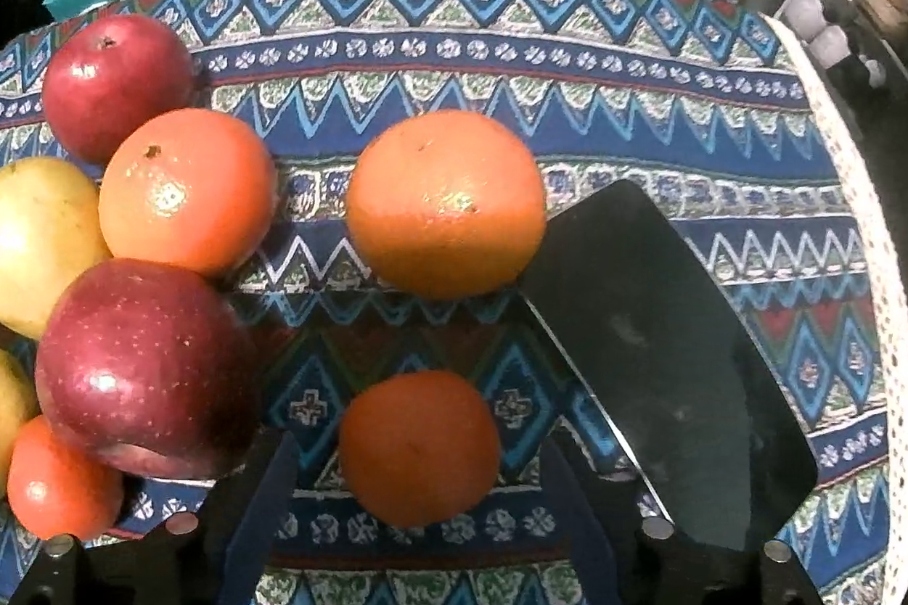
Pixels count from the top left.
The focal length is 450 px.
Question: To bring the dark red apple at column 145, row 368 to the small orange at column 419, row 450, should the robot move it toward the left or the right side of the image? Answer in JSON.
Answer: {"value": "right"}

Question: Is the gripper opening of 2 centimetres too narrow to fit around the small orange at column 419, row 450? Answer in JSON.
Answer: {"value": true}

